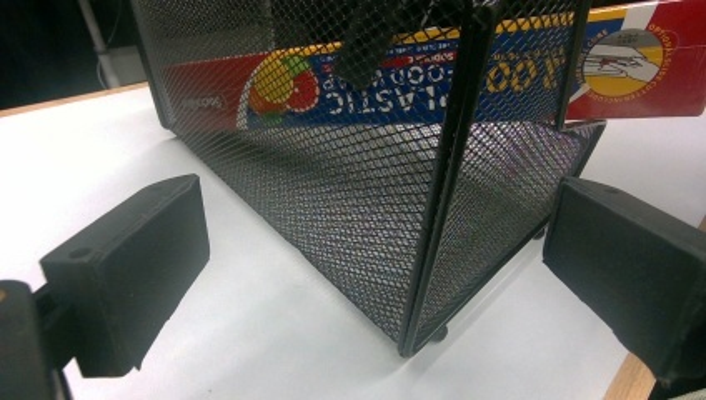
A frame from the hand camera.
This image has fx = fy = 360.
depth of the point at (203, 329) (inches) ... 7.2
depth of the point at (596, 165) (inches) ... 13.1
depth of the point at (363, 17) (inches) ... 4.4
